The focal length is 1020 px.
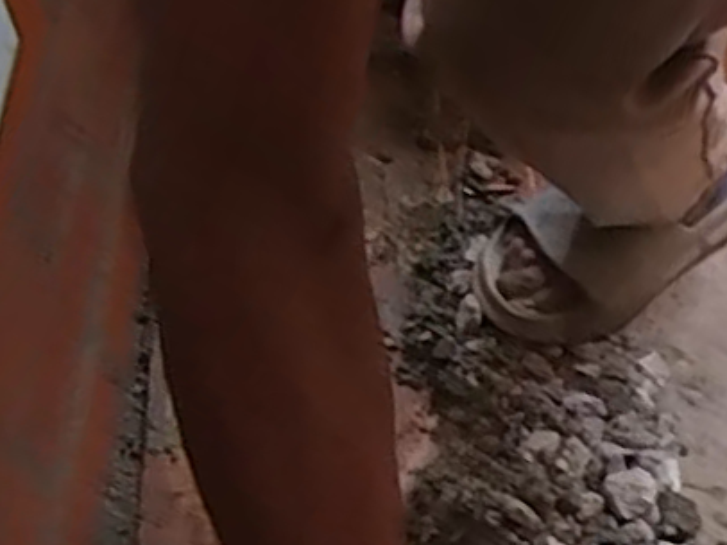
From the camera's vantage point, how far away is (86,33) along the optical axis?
0.724 meters

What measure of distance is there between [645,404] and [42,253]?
0.404 meters

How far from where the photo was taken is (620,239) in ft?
2.357

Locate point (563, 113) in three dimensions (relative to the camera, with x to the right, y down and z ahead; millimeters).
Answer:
(79, -62, 412)

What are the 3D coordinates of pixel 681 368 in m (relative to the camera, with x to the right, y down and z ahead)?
(0.227, 0.069, 0.716)

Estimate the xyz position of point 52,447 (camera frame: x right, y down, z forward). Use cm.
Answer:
(-18.4, 10.5, 60.5)

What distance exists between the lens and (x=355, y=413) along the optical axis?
0.328 m

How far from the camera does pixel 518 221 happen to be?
774 millimetres

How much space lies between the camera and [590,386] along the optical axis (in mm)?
698

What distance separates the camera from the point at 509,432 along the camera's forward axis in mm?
668

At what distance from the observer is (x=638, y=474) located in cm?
64.8

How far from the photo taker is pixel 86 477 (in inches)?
26.32

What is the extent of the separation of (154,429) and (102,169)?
7.35 inches

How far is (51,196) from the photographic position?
2.029ft
